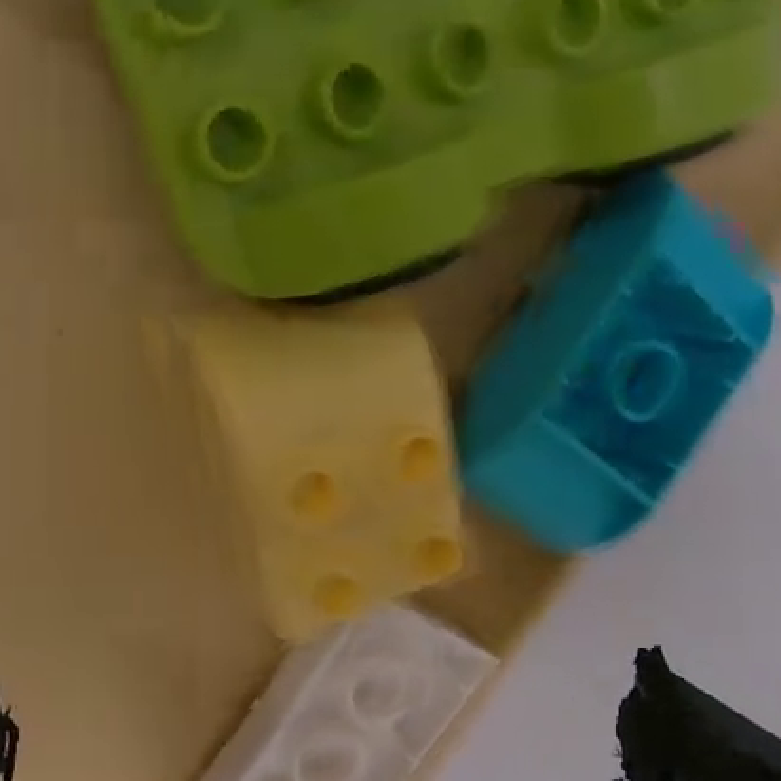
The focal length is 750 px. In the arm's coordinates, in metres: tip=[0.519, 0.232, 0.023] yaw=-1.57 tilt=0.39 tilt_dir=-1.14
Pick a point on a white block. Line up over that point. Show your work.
White block: pixel (335, 751)
Going straight down, the gripper lands at: (264, 636)
Offset right in the picture ≈ 0.014 m
Offset up in the picture ≈ -0.029 m
Picture right, in the arm's axes = (cos(yaw), sin(yaw)) = (cos(-1.57), sin(-1.57)) = (0.001, -1.000)
Picture up, in the arm's axes = (-sin(yaw), cos(yaw)) = (1.000, 0.001)
Move = offset right × picture right + offset up × picture up = 0.014 × (0.001, -1.000) + (-0.029) × (1.000, 0.001) = (-0.029, -0.014) m
Goal = tip + move = (0.519, 0.232) + (-0.029, -0.014) = (0.490, 0.218) m
Length of the move = √((-0.029)² + (-0.014)²) = 0.032 m
Lined up before the move (within 0.02 m)? 0.032 ≥ 0.02, so no
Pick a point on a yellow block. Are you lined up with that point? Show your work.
Yellow block: pixel (348, 481)
Going straight down, the gripper lands at: (264, 636)
Offset right in the picture ≈ 0.012 m
Offset up in the picture ≈ 0.025 m
Picture right, in the arm's axes = (cos(yaw), sin(yaw)) = (cos(-1.57), sin(-1.57)) = (0.001, -1.000)
Picture up, in the arm's axes = (-sin(yaw), cos(yaw)) = (1.000, 0.001)
Move = offset right × picture right + offset up × picture up = 0.012 × (0.001, -1.000) + 0.025 × (1.000, 0.001) = (0.025, -0.012) m
Goal = tip + move = (0.519, 0.232) + (0.025, -0.012) = (0.544, 0.220) m
Length of the move = √(0.025² + (-0.012)²) = 0.028 m
Lined up (within 0.02 m)? 0.028 ≥ 0.02, so no
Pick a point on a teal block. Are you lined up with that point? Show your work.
Teal block: pixel (620, 360)
Going straight down, the gripper lands at: (264, 636)
Offset right in the picture ≈ 0.057 m
Offset up in the picture ≈ 0.039 m
Picture right, in the arm's axes = (cos(yaw), sin(yaw)) = (cos(-1.57), sin(-1.57)) = (0.001, -1.000)
Picture up, in the arm's axes = (-sin(yaw), cos(yaw)) = (1.000, 0.001)
Move = offset right × picture right + offset up × picture up = 0.057 × (0.001, -1.000) + 0.039 × (1.000, 0.001) = (0.039, -0.057) m
Goal = tip + move = (0.519, 0.232) + (0.039, -0.057) = (0.558, 0.175) m
Length of the move = √(0.039² + (-0.057)²) = 0.069 m
Lined up (within 0.02 m)? 0.069 ≥ 0.02, so no
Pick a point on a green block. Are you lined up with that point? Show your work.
Green block: pixel (327, 132)
Going straight down, the gripper lands at: (264, 636)
Offset right in the picture ≈ 0.008 m
Offset up in the picture ≈ 0.071 m
Picture right, in the arm's axes = (cos(yaw), sin(yaw)) = (cos(-1.57), sin(-1.57)) = (0.001, -1.000)
Picture up, in the arm's axes = (-sin(yaw), cos(yaw)) = (1.000, 0.001)
Move = offset right × picture right + offset up × picture up = 0.008 × (0.001, -1.000) + 0.071 × (1.000, 0.001) = (0.071, -0.008) m
Goal = tip + move = (0.519, 0.232) + (0.071, -0.008) = (0.590, 0.224) m
Length of the move = √(0.071² + (-0.008)²) = 0.071 m
Lined up (within 0.02 m)? 0.071 ≥ 0.02, so no
